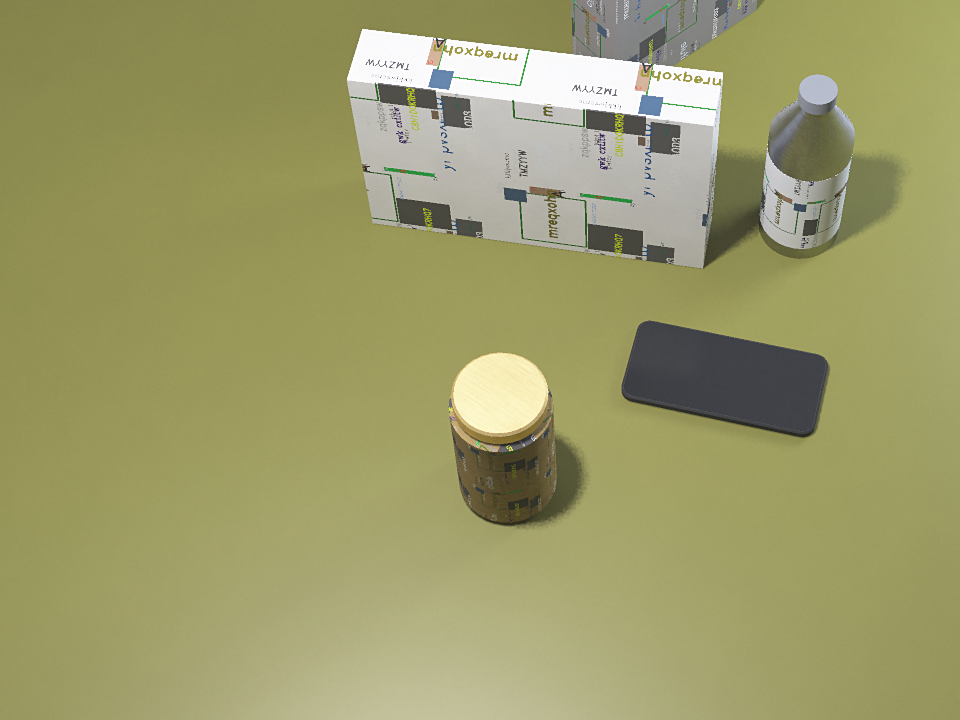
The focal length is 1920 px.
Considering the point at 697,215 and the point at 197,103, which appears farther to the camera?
the point at 197,103

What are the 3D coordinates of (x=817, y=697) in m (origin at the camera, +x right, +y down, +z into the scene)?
(0.253, 0.253, 1.440)

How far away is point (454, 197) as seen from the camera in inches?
64.18

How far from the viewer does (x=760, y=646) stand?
1.464 m

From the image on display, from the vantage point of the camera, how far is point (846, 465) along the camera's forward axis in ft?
5.052

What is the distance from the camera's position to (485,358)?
56.84 inches

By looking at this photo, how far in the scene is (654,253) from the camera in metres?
1.640

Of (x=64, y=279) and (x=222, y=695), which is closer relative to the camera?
(x=222, y=695)

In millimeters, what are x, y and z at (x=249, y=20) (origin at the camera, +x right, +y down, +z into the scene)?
(-219, -322, 1821)

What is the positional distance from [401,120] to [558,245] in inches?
7.65

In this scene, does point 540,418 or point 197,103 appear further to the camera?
point 197,103

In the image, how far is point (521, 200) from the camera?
5.294 feet

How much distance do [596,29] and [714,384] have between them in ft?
1.126

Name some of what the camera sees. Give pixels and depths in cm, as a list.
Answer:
- phone (725, 378): 157.8 cm
- jar (503, 437): 141.2 cm

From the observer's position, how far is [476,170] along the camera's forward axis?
1590 mm

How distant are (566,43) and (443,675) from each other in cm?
63.2

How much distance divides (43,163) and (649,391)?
0.599 m

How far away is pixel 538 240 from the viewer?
1660 mm
